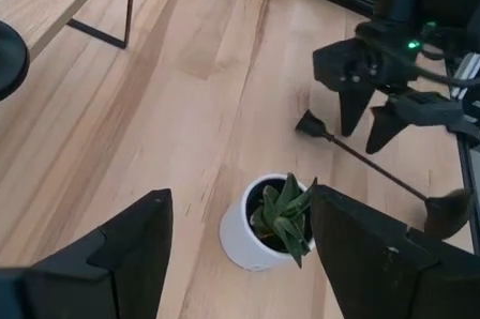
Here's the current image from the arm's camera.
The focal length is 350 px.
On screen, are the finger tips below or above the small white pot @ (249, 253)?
Above
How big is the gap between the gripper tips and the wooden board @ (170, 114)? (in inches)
Approx. 12.0 inches
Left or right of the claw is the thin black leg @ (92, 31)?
Left
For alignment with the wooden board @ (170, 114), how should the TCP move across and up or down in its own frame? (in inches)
Left: 2.4 inches, then down: 2.0 inches
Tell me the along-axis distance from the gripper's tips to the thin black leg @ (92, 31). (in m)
Approx. 0.352 meters
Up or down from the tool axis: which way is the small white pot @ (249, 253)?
Down
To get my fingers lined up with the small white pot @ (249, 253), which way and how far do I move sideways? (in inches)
Right: 0.8 inches
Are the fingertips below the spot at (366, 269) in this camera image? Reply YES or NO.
NO
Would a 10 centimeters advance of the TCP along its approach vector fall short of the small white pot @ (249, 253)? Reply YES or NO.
YES
